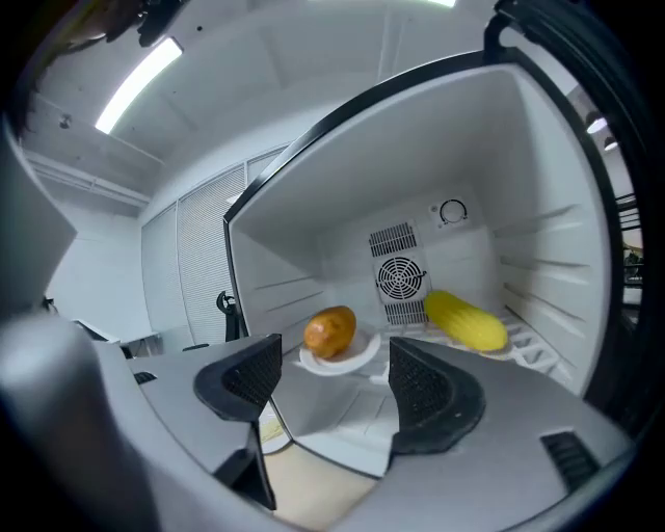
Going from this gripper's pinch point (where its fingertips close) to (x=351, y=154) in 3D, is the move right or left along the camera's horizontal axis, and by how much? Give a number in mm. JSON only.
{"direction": "right", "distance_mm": 24}

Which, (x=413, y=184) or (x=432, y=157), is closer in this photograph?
(x=432, y=157)

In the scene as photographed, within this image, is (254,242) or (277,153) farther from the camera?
(277,153)

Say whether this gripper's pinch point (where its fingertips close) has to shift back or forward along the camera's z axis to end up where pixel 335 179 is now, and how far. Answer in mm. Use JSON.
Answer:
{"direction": "forward", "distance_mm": 60}

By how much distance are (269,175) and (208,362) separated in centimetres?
17.2

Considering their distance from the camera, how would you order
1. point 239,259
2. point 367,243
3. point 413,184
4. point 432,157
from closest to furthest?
point 432,157 < point 413,184 < point 239,259 < point 367,243

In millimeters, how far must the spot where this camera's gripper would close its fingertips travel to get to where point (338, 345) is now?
110

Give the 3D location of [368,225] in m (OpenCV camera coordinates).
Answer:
(0.070, -0.074, 0.309)

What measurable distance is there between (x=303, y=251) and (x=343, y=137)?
0.25m

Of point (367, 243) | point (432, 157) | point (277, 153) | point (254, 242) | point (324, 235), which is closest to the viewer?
point (432, 157)

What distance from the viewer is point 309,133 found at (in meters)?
0.12

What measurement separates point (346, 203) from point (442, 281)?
212mm

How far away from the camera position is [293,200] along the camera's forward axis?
192 millimetres

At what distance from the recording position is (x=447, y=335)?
0.18 meters

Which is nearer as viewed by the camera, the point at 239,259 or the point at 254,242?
the point at 239,259

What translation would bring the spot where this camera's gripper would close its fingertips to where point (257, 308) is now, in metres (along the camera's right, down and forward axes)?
(-0.114, 0.019, 0.122)

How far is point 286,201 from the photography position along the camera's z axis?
190 millimetres

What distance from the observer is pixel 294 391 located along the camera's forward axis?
0.23m

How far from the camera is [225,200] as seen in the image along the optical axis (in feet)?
4.43

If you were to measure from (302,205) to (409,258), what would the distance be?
0.671ft

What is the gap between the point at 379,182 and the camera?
7.39 inches

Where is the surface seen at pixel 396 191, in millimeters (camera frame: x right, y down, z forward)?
(96, -109, 219)

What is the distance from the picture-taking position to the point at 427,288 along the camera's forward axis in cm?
25.4

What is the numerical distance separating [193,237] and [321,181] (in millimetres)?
1948

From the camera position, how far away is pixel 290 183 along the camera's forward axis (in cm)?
15.7

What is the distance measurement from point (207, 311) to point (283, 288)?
165.9cm

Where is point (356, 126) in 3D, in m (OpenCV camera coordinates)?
(0.018, -0.107, 0.100)
